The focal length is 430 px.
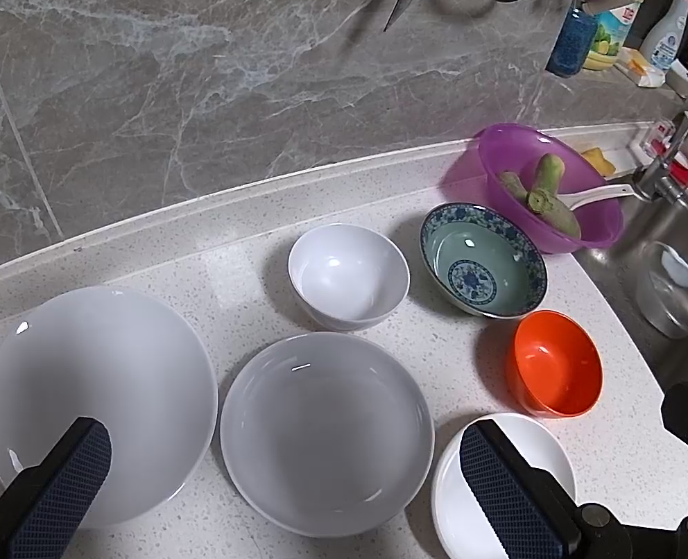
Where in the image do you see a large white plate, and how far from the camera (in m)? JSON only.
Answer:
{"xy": [100, 398], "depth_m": 0.315}

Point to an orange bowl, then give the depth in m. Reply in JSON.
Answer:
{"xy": [558, 363], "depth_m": 0.410}

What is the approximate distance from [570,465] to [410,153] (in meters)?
0.374

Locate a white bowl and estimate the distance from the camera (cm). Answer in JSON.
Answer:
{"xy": [347, 281], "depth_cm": 43.2}

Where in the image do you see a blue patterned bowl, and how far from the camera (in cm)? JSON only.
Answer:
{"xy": [484, 267], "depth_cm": 47.1}

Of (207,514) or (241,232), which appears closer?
(207,514)

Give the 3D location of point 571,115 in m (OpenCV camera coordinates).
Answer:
(0.394, -0.279, 0.617)

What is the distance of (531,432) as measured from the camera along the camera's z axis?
35.5 cm

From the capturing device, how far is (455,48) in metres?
0.390

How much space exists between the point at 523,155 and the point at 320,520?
0.529m

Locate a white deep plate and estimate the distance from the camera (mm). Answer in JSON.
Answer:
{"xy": [325, 433], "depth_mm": 339}

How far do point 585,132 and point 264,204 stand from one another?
0.611 meters

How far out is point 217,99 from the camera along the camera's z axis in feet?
1.027

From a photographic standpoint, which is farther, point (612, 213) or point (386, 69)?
point (612, 213)

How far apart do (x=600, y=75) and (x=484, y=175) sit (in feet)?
1.086

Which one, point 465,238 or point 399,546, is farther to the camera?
point 465,238

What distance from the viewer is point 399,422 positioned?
1.168 feet

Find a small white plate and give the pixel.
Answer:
(478, 523)

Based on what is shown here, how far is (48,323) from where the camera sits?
0.339 metres

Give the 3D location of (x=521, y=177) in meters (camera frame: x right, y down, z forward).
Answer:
(0.259, -0.147, 0.569)

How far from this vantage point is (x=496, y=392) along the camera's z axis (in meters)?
0.391

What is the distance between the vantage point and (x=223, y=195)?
39.4 cm

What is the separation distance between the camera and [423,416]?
35.0 cm
